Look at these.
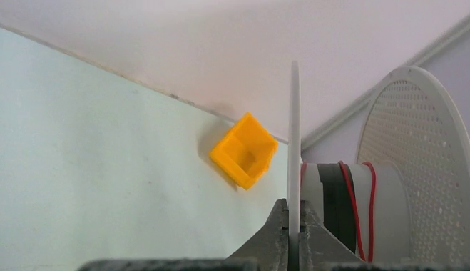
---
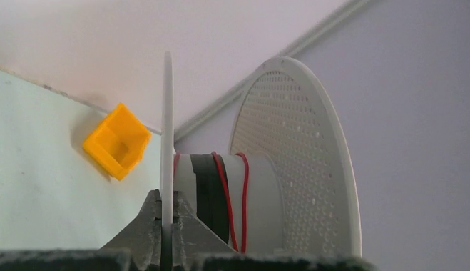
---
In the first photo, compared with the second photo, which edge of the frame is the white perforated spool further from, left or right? Left.
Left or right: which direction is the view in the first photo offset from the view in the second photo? Left.
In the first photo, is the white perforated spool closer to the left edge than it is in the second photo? No.
